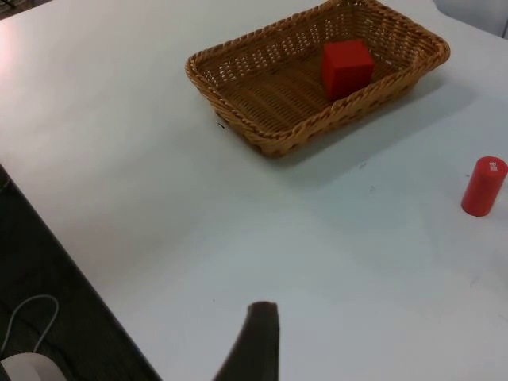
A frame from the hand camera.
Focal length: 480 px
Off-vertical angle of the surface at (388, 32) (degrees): 15
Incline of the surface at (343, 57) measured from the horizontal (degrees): 2
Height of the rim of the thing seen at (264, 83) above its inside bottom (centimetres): 5.3
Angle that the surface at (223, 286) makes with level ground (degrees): 0
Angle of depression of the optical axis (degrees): 46
